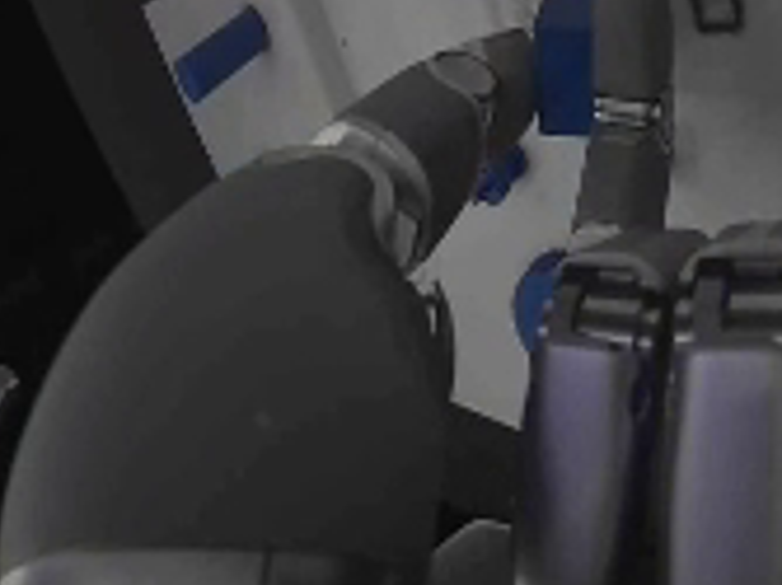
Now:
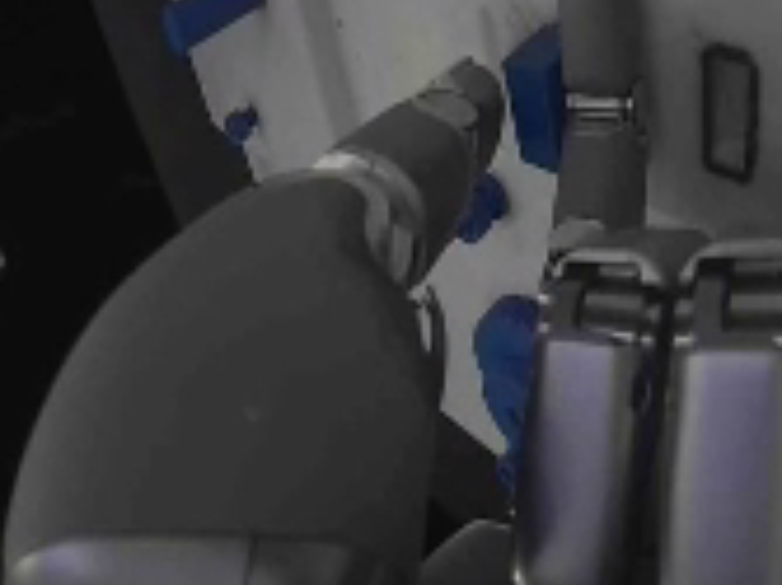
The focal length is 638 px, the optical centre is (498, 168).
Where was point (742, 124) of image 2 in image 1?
out of view
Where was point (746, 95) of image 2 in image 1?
out of view
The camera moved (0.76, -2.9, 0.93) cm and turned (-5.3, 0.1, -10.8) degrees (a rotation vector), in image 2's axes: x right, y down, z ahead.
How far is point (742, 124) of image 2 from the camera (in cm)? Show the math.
Same point in image 1: out of view, so can't triangulate
Estimated depth ≈ 11.8 cm
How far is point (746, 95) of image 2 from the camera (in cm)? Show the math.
Same point in image 1: out of view, so can't triangulate
Estimated depth ≈ 11.5 cm
